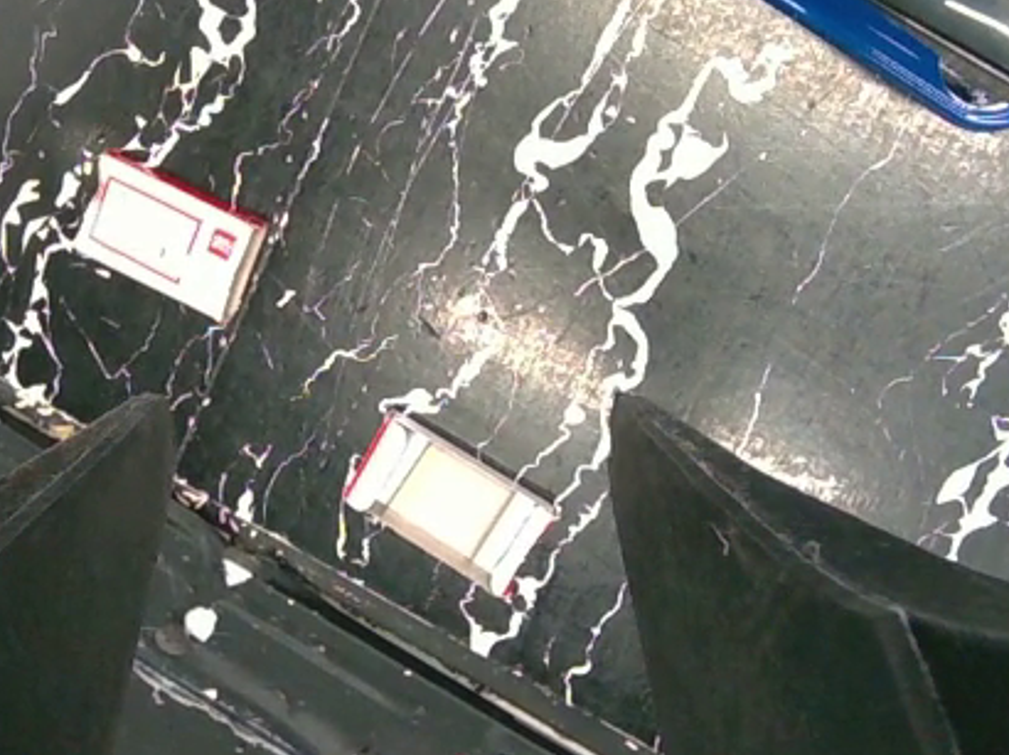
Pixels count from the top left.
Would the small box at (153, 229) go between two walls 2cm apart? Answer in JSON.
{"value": false}
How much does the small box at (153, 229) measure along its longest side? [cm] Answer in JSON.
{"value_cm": 6.8}
